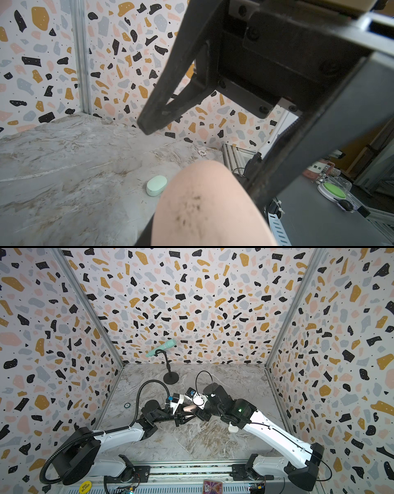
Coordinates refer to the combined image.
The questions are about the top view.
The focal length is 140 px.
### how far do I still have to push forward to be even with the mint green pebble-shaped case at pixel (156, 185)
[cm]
21.0 cm

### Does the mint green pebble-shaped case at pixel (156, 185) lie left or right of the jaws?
Left

